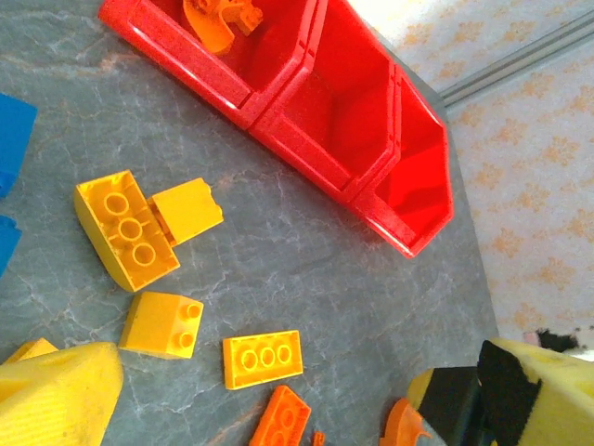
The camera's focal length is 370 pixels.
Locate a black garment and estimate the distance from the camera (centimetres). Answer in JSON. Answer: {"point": null, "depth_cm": null}
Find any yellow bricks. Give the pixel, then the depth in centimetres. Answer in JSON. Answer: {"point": [125, 227], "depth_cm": 20.7}
